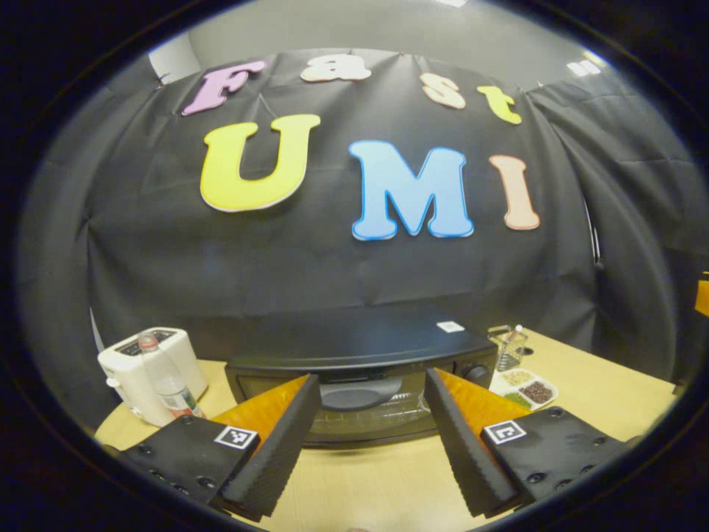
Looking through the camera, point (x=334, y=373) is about 9.2 in away.
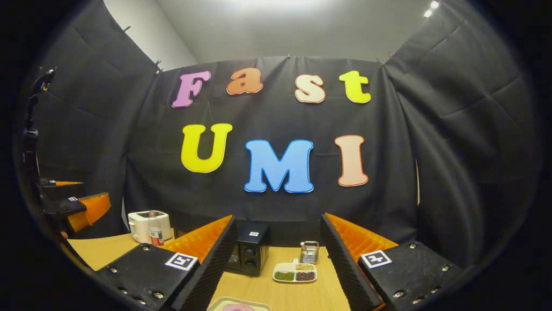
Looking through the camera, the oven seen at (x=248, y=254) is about 18.4 in away.
